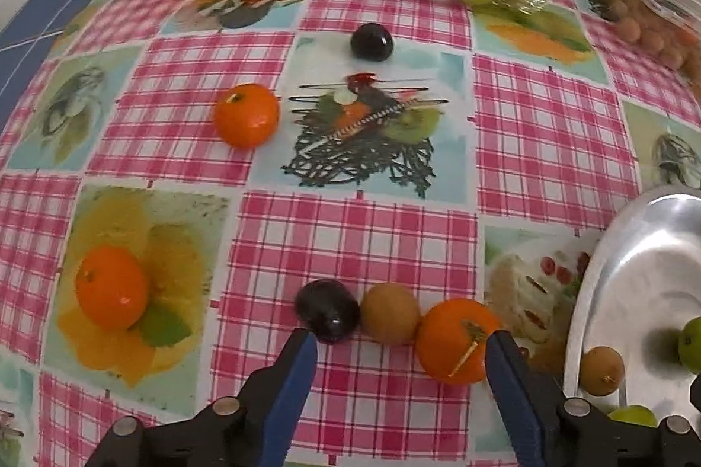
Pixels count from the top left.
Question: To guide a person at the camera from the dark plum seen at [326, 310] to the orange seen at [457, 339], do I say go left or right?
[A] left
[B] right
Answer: B

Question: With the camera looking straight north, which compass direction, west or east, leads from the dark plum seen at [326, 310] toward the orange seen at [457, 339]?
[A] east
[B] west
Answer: A

